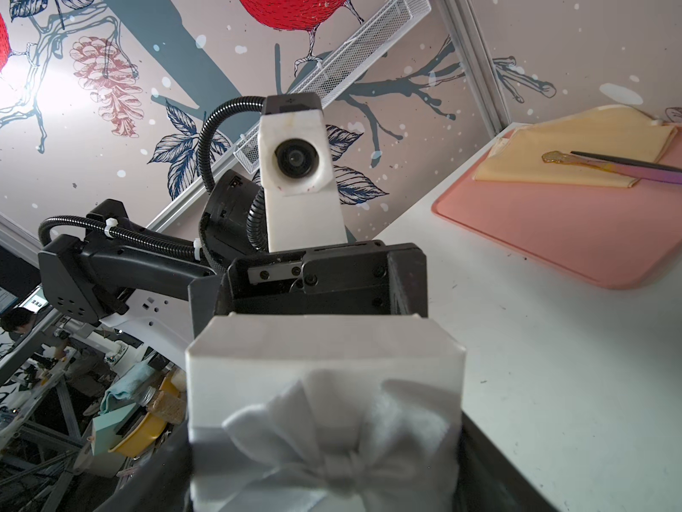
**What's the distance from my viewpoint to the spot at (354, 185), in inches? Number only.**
29.4

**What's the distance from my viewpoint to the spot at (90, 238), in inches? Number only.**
11.5

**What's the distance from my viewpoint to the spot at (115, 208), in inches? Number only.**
12.8

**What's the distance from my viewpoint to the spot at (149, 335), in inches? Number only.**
15.0

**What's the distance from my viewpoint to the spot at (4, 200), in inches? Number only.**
22.4

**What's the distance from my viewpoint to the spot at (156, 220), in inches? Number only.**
24.9

